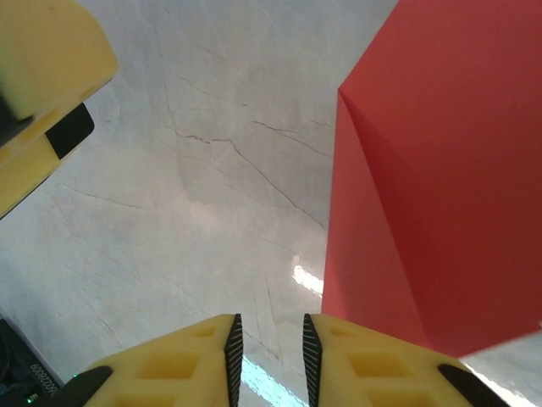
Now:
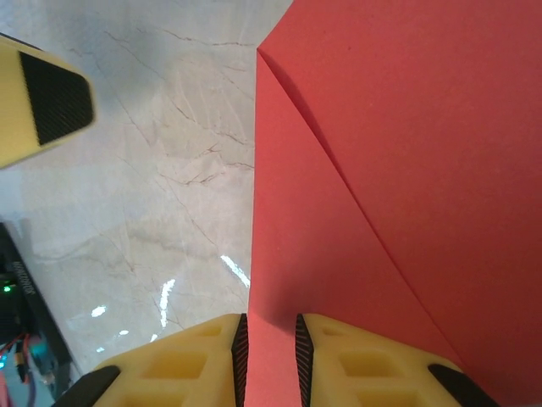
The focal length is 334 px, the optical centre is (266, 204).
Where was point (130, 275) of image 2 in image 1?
[272, 362]
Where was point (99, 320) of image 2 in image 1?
out of view
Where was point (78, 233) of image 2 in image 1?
[172, 323]
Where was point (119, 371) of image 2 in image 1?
on the gripper
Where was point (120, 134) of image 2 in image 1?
[271, 217]
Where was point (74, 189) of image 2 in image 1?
[173, 275]
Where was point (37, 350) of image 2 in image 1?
out of view
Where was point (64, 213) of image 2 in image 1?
[147, 302]
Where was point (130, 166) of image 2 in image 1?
[287, 249]
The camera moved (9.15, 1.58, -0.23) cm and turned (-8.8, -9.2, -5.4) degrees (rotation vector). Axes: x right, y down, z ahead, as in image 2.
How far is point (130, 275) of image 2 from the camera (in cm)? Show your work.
Same point in image 1: (272, 362)
Lens distortion: small
With the camera's turn undone = (272, 362) rotated by (8.8, 9.2, 5.4) degrees = (312, 307)
Shift in x = 312 - 130 = 182 px
Pixels from centre = 312 - 266 = 46 px
Depth = (focal length * move right - pixels from centre * move ahead) / shift = (334 * 9.15 - 46 * (-0.23)) / 182 = (3056.1 - (-10.58)) / 182 = 3066.68 / 182 = 16.8 cm
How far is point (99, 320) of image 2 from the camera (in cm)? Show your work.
Same point in image 1: out of view, so can't triangulate
Depth ≈ 21.1 cm
